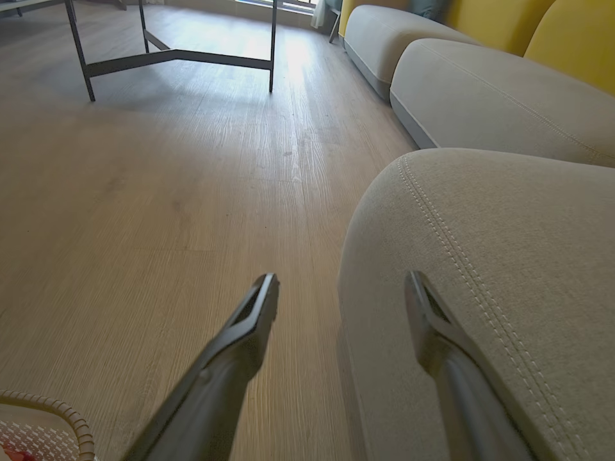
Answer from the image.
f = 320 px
Out of the spot at column 86, row 25 and the seat at column 569, row 288, the one further from the camera is the spot at column 86, row 25.
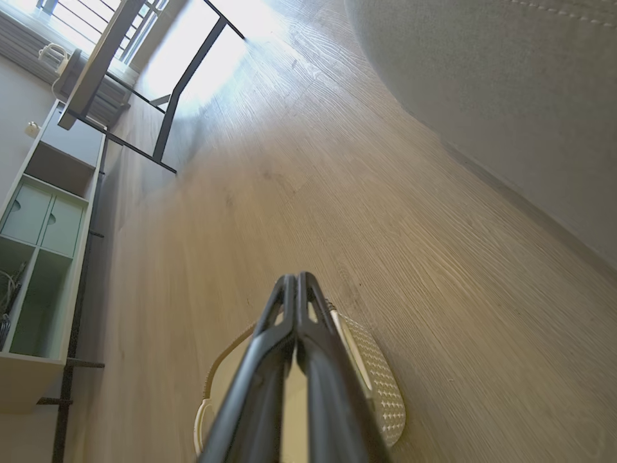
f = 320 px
Out of the spot at column 461, row 206 and the spot at column 27, row 56, the one further from the camera is the spot at column 27, row 56.
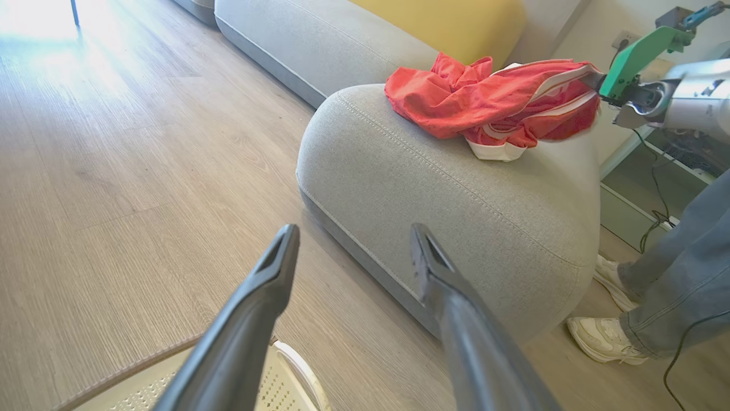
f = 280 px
Out of the spot at column 620, row 270 and the red clothing at column 473, row 97, the one further from the camera is the spot at column 620, row 270.
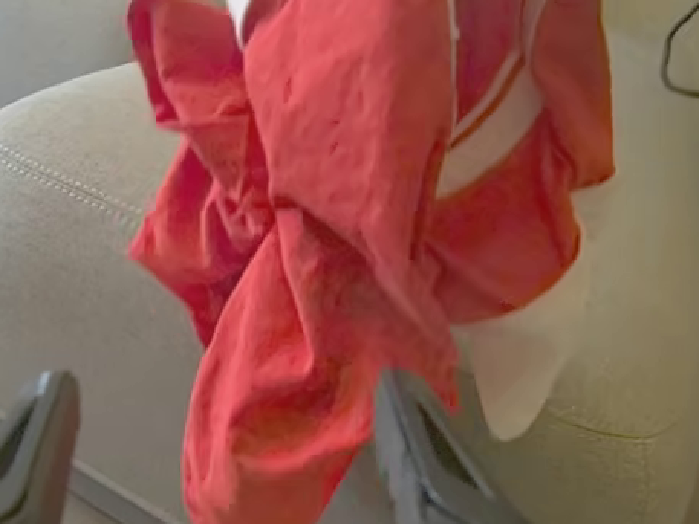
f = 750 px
Out of the spot at column 8, row 182 and the clothing at column 375, row 109, the one further from the camera is the spot at column 8, row 182.
